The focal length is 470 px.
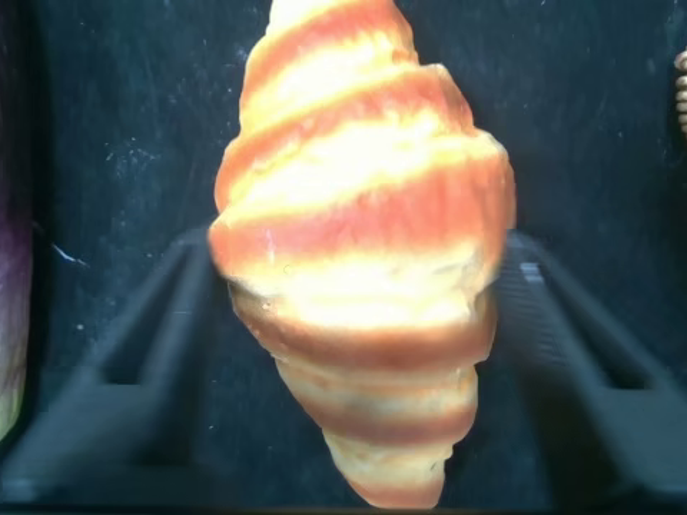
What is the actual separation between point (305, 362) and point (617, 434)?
0.059 m

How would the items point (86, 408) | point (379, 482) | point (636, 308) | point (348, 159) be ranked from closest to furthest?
point (86, 408)
point (348, 159)
point (379, 482)
point (636, 308)

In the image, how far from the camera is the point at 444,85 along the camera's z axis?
102 millimetres

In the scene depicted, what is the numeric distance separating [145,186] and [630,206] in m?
0.148

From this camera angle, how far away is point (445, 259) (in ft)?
0.312

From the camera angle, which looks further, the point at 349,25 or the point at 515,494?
the point at 515,494

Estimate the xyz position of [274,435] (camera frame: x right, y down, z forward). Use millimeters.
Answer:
(-22, 57, 148)

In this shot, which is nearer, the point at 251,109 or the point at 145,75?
the point at 251,109

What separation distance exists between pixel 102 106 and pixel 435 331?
0.108 meters

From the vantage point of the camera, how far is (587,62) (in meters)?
0.141

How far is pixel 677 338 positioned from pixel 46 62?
212 mm

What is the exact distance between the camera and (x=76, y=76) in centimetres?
12.5

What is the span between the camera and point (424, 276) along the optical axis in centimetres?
9.5

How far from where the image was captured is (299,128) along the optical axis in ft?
0.311

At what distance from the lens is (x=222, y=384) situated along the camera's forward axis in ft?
0.470

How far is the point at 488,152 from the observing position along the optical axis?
0.334 feet

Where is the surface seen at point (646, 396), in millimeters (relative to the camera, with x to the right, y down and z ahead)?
(48, 22, 76)
